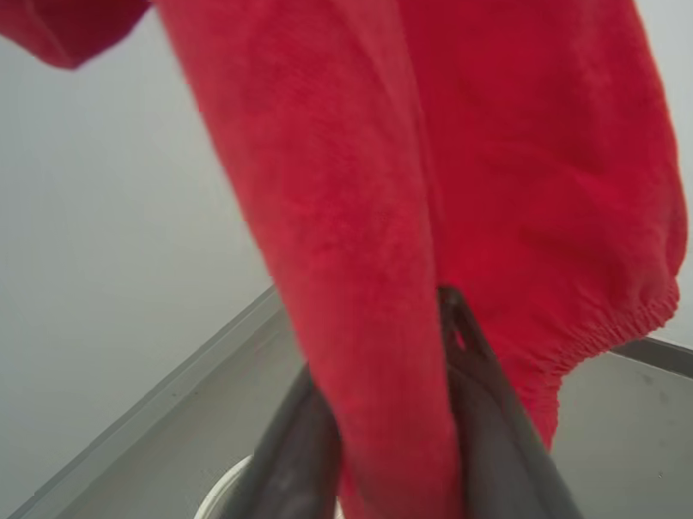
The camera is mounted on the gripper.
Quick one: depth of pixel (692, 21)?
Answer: ~31.8 cm
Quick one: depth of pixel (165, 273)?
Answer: ~67.4 cm
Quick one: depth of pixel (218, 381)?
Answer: ~75.8 cm
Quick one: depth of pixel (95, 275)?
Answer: ~61.8 cm
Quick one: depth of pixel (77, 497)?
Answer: ~62.1 cm
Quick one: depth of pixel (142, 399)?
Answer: ~69.4 cm
